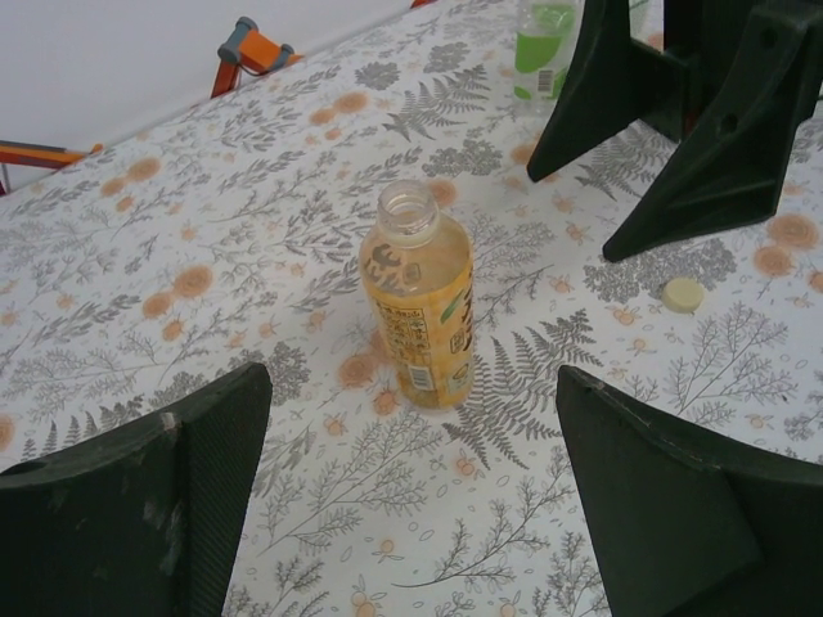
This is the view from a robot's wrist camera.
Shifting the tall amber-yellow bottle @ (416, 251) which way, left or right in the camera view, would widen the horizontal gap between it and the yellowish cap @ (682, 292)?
left
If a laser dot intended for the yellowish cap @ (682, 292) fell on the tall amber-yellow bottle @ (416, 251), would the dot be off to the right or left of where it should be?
left
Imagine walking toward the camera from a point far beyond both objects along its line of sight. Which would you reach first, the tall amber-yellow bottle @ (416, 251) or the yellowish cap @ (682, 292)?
the yellowish cap
